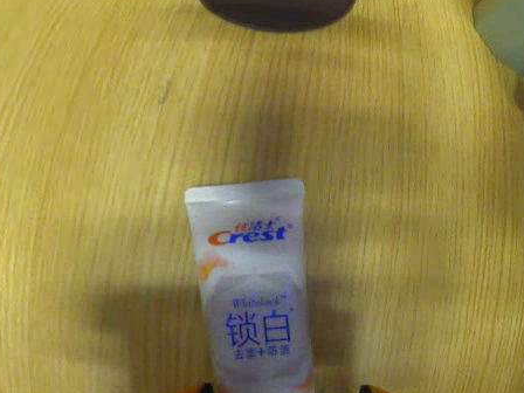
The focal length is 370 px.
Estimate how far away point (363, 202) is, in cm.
14.9
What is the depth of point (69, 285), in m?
0.128
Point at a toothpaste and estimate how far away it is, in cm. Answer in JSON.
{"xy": [270, 369], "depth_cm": 11.9}
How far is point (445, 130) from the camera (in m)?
0.159
